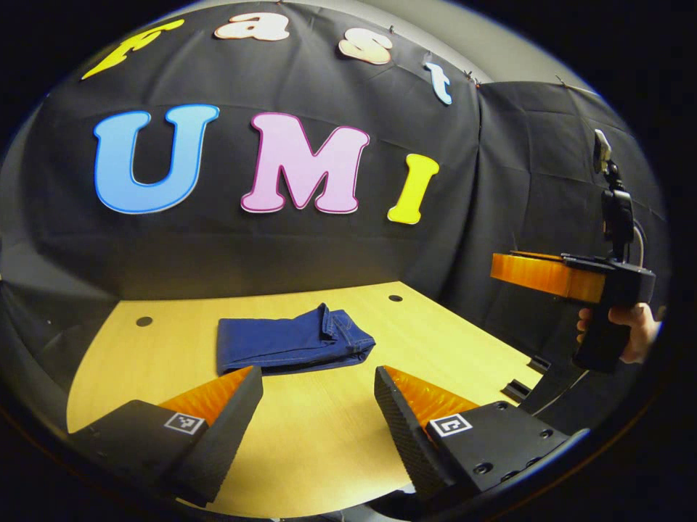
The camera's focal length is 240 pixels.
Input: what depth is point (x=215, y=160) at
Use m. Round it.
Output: 0.40 m.
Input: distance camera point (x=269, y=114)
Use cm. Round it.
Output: 39 cm.
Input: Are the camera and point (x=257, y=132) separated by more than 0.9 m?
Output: No.
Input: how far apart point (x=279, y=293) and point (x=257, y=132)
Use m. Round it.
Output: 0.50 m.
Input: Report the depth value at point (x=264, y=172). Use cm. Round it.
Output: 46 cm.
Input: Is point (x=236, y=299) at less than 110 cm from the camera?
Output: Yes.
